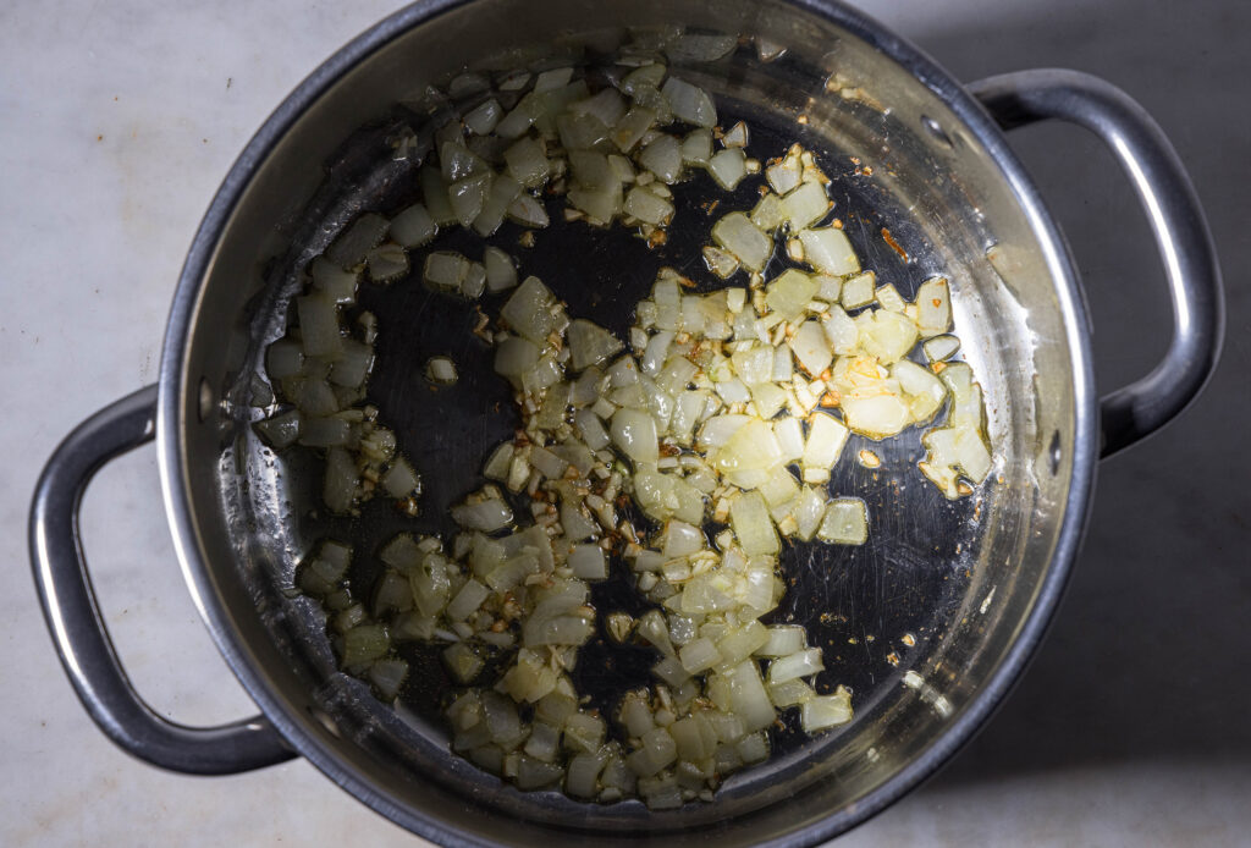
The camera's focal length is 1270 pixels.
viewer distance to the pot handle located at x=1163, y=219 (m) = 0.307
